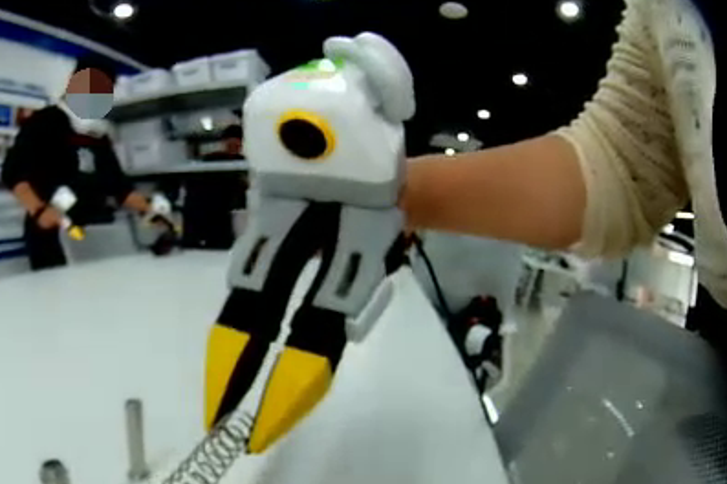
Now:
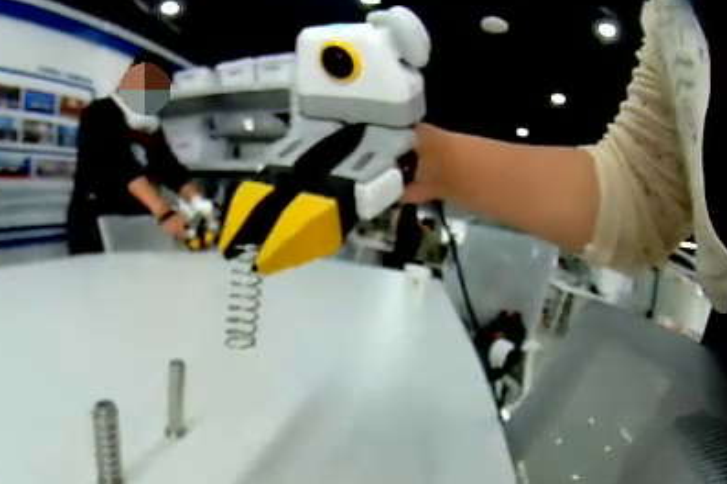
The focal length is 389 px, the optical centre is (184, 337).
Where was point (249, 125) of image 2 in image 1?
[208, 124]
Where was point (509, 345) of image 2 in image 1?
[486, 331]
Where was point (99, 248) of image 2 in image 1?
[61, 261]
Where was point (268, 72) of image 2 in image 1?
[224, 70]
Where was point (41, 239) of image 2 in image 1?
[1, 254]
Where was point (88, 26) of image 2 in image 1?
[42, 34]
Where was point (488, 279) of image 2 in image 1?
[456, 262]
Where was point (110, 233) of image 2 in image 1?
[71, 245]
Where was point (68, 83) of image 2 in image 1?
[23, 93]
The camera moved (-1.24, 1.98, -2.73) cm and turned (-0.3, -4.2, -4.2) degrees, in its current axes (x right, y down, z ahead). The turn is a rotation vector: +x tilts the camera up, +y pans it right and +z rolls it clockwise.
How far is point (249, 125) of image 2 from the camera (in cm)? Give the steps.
Match in image 1: (208, 124)
Lens distortion: too large to triangulate
Depth ≈ 326.2 cm
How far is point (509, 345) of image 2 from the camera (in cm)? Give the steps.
Match in image 1: (486, 331)
Lens distortion: too large to triangulate
Depth ≈ 74.0 cm
